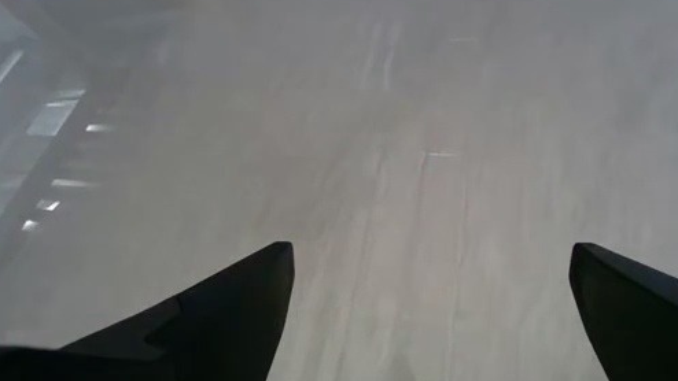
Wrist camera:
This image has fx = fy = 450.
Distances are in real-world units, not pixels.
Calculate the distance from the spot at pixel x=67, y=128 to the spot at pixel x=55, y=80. ~5.8 cm
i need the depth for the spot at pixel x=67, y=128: Close to 29.6 cm.
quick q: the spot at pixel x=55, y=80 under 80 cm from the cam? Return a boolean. true
